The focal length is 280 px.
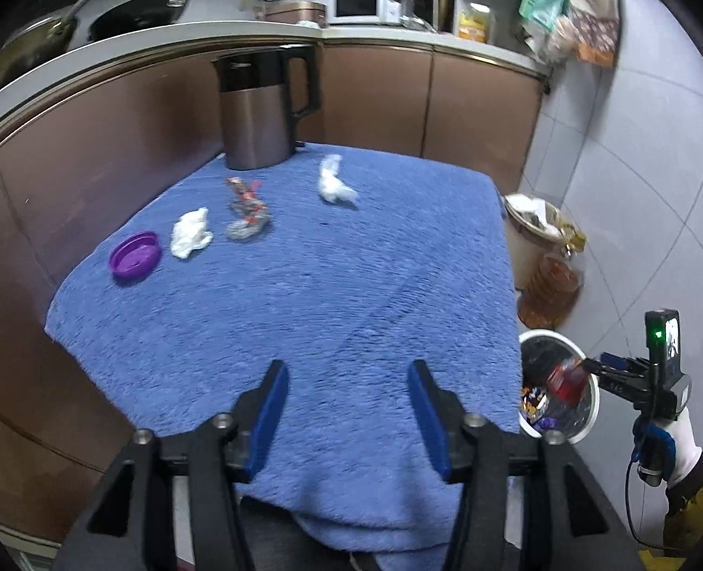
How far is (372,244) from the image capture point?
1.066 ft

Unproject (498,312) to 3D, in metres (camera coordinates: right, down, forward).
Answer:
(0.146, 0.027, 0.255)

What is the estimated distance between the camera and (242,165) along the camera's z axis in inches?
19.02

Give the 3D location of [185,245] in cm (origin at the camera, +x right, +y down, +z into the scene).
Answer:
(-20.3, -5.0, 30.4)

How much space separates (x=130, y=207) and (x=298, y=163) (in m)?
0.333

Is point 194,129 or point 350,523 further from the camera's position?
point 194,129

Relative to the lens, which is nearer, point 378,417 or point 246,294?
point 378,417

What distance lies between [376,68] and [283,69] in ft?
2.299

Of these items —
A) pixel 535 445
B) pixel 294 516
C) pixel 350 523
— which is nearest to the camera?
pixel 535 445

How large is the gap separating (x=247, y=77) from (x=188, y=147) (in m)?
0.213

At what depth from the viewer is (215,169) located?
1.627 feet

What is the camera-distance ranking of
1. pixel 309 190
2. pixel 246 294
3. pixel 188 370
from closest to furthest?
pixel 188 370 < pixel 246 294 < pixel 309 190

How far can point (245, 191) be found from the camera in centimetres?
37.5

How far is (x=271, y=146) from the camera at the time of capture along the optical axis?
0.477 meters

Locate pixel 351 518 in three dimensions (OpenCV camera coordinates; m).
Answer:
(0.000, 0.149, 0.137)

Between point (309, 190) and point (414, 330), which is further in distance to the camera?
point (309, 190)

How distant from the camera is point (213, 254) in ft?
1.024

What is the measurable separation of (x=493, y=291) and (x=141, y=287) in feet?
1.317

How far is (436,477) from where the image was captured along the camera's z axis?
0.153 metres

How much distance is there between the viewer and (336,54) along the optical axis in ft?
2.829

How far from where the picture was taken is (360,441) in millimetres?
174

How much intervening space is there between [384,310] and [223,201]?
1.028 ft

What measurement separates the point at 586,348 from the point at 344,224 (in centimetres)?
73.5
